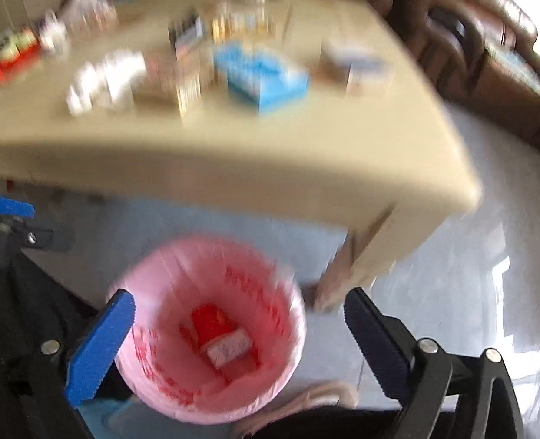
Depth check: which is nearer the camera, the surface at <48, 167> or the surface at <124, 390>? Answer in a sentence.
For the surface at <48, 167> versus the surface at <124, 390>, closer to the camera is the surface at <48, 167>.
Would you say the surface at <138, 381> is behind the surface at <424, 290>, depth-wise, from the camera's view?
Nope.
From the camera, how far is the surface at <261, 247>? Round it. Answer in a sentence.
The image puts the surface at <261, 247> at a depth of 68cm.
